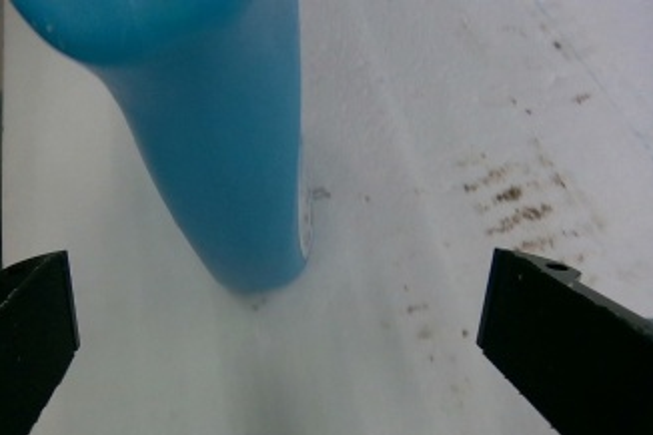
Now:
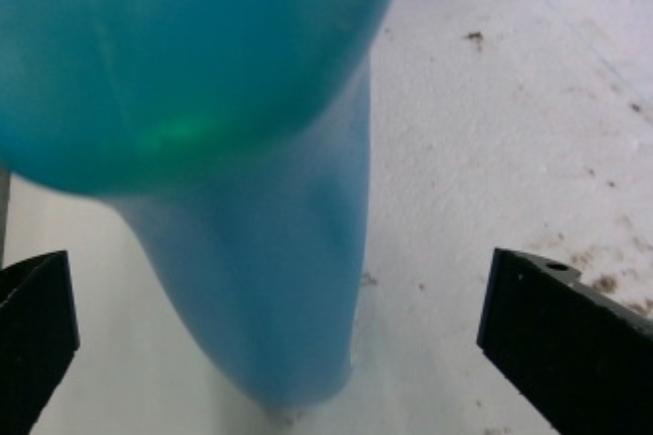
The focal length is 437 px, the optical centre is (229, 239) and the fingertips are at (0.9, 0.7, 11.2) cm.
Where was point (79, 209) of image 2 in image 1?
[71, 137]
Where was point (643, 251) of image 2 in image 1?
[546, 166]
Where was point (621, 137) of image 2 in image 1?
[542, 71]
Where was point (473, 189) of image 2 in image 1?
[416, 116]
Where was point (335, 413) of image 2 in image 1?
[292, 299]
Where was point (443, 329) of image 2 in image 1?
[382, 231]
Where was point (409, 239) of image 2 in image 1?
[359, 159]
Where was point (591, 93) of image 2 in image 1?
[523, 31]
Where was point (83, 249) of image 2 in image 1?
[76, 174]
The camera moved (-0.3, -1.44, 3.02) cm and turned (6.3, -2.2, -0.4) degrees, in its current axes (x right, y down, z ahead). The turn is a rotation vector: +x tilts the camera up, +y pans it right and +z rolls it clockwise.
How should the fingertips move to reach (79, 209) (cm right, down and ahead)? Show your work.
Same point in image 1: (71, 137)
Lens distortion: small
With the camera's turn undone = (71, 137) rotated by (-6.3, 2.2, 0.4) degrees = (93, 187)
Parallax in y = 187 − 209 = -22 px
Pixels from centre = 187 − 239 = -52 px
Depth = (focal length × move down − pixels from centre × move ahead) / parallax = (437 × (-1.44) − (-52) × 3.02) / (-22) = (-629.28 − (-157.04)) / (-22) = -472.24 / (-22) = 21.5 cm
Right of the camera = (x − centre x) × depth / focal length = (79 − 229) × 21.5 / 437 = -7.4 cm
Down from the camera = (y − centre y) × depth / focal length = (209 − 239) × 21.5 / 437 = -1.5 cm
From the fingertips = (right, down, depth) − fingertips = (-7.4, -1.5, 21.5) − (0.9, 0.7, 11.2) = (-8.3, -2.2, 10.3) cm
Between the fingers? no
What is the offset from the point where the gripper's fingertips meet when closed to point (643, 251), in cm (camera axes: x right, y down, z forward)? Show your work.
Same point in image 1: (546, 166)
Lens distortion: small
With the camera's turn undone = (546, 166) rotated by (-6.3, 2.2, 0.4) degrees = (569, 216)
Parallax in x = 569 − 643 = -74 px
Pixels from centre = 569 − 229 = 340 px
Depth = (focal length × move right − pixels from centre × move ahead) / parallax = (437 × (-0.3) − 340 × 3.02) / (-74) = (-131.1 − 1026.8) / (-74) = -1157.9 / (-74) = 15.6 cm
Right of the camera = (x − centre x) × depth / focal length = (643 − 229) × 15.6 / 437 = 14.8 cm
Down from the camera = (y − centre y) × depth / focal length = (251 − 239) × 15.6 / 437 = 0.4 cm
From the fingertips = (right, down, depth) − fingertips = (14.8, 0.4, 15.6) − (0.9, 0.7, 11.2) = (13.9, -0.3, 4.4) cm
Between the fingers? no
